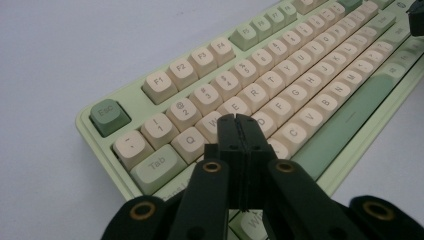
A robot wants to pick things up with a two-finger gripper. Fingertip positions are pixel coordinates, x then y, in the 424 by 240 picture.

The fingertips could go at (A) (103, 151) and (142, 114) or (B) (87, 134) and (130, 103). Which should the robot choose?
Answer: B

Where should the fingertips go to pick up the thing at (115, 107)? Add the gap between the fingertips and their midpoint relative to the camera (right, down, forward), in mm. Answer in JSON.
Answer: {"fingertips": [[77, 135], [138, 103]], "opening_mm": 40, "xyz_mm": [-64, -1, 135]}

